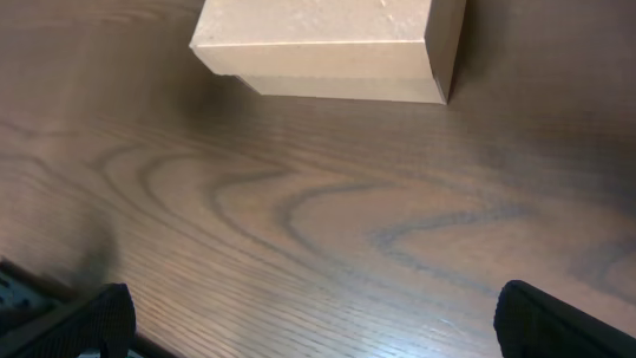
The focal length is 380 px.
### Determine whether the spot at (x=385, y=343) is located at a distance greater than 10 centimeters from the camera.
Yes

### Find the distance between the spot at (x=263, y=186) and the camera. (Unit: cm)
I'd say 37.3 centimeters.

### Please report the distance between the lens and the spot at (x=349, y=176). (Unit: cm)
Somewhere near 33.5 centimeters.

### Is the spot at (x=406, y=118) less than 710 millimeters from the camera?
Yes

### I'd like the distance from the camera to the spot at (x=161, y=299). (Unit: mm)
It's about 397 millimeters away.

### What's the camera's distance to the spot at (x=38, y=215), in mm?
I'd say 532 millimeters.

